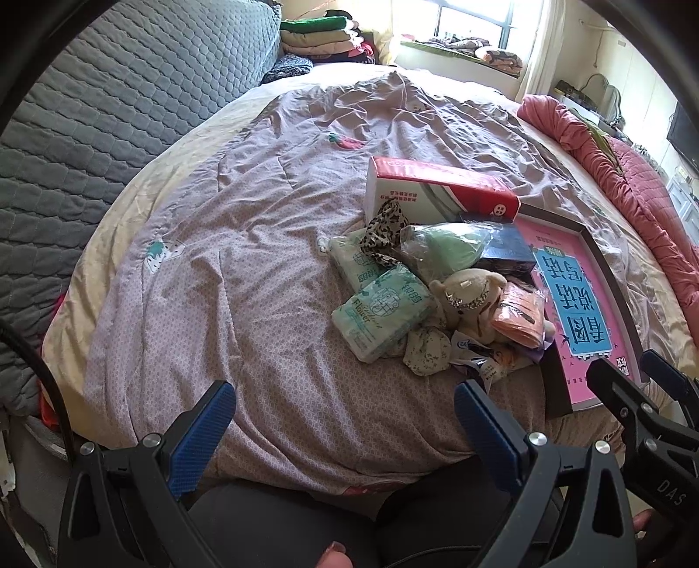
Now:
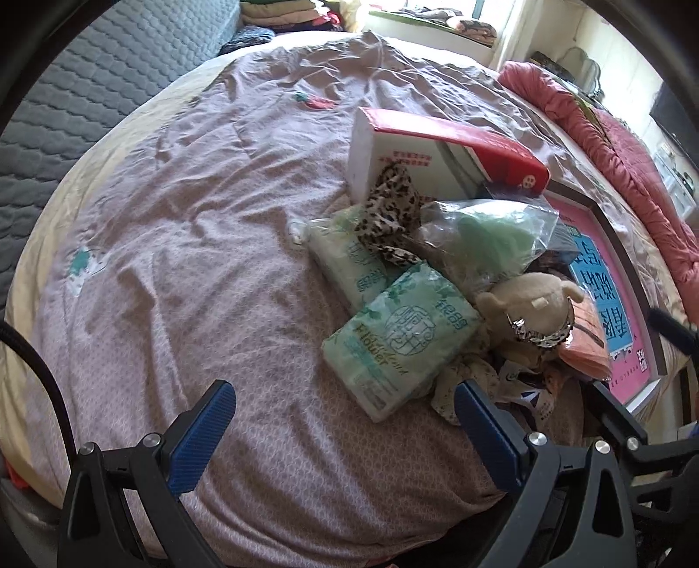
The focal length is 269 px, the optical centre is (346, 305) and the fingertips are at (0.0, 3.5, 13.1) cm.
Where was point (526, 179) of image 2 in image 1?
[497, 208]
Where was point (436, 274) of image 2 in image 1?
[405, 269]
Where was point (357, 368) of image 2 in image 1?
[351, 325]
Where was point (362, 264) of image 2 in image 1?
[363, 265]
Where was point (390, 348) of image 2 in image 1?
[371, 312]
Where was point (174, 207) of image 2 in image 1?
[234, 219]
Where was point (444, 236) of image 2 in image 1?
[413, 247]
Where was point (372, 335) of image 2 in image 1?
[362, 305]
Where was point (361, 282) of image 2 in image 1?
[361, 276]
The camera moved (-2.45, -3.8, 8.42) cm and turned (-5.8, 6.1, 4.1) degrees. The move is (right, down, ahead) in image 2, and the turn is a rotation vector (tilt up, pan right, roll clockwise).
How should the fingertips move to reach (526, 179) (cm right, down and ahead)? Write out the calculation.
Match in image 1: (497, 208)
Lens distortion: too large to triangulate
Depth by eye ≈ 18.3 cm
Right of the camera ≈ 16.2 cm
Down from the camera ≈ -11.4 cm
Offset = (right, down, depth) - fingertips = (16.2, -11.4, 18.3) - (0.0, 3.5, 13.1) = (16.2, -14.9, 5.2) cm
If I closed now, would that point be between the fingertips? no
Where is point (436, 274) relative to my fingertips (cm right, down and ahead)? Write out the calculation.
Match in image 1: (405, 269)
Lens distortion: small
Corrected for the turn = (405, 269) rotated by (5.8, -6.1, -4.1) degrees = (373, 239)
Disparity in x = 373 - 436 = -63 px
Pixels from centre = 373 - 346 = 27 px
Depth = (focal length × move right - pixels from centre × move ahead) / disparity = (269 × (-2.45) - 27 × 8.42) / (-63) = (-659.05 - 227.34) / (-63) = -886.39 / (-63) = 14.1 cm
Right of the camera ≈ 4.9 cm
Down from the camera ≈ -1.7 cm
Offset = (right, down, depth) - fingertips = (4.9, -1.7, 14.1) - (0.0, 3.5, 13.1) = (4.9, -5.2, 1.0) cm
If I closed now, would that point be between the fingertips? no
